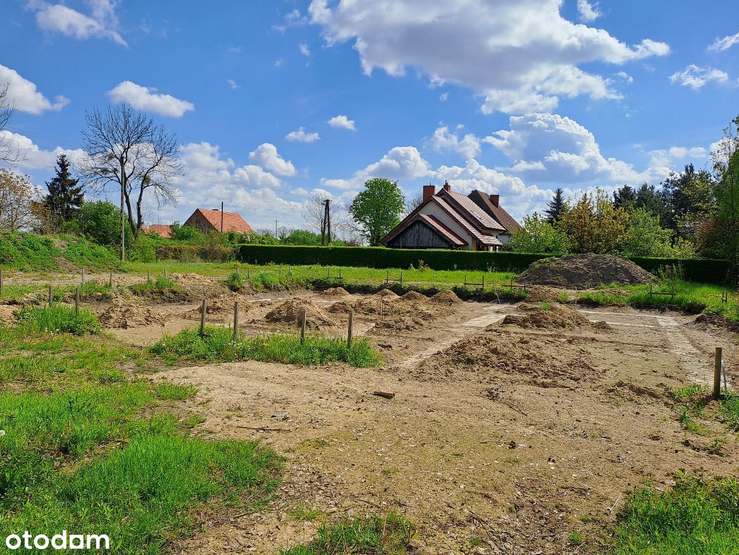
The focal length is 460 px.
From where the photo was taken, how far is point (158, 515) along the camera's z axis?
3.93m

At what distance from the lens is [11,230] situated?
2952 centimetres

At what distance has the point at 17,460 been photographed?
14.4 feet

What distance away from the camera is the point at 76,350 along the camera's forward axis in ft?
32.0

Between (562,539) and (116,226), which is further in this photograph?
(116,226)

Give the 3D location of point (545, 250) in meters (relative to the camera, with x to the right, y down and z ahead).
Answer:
(12.55, -1.91, 32.59)

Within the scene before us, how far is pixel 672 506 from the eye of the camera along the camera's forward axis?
4.14 metres

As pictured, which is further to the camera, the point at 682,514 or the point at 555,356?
the point at 555,356

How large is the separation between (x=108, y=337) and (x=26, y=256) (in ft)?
61.6

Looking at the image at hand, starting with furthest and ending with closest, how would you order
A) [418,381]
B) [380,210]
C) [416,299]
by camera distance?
1. [380,210]
2. [416,299]
3. [418,381]

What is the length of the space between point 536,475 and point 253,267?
96.1ft

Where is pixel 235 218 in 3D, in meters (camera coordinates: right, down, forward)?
(-18.69, -8.20, 64.06)

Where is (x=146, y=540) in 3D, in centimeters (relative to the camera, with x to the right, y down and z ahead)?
(-180, 212, 371)

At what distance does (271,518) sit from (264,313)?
13.1 meters

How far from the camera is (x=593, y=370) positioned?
9.65m

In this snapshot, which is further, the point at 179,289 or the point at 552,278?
the point at 552,278

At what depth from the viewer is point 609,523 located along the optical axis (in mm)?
4156

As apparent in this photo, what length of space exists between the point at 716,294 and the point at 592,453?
1959cm

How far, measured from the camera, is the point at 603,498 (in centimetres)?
457

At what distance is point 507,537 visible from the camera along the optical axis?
13.1 feet

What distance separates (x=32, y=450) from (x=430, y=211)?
131 ft

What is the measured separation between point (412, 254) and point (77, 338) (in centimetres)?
2526

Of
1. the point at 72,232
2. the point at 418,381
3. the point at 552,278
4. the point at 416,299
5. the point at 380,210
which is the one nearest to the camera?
the point at 418,381
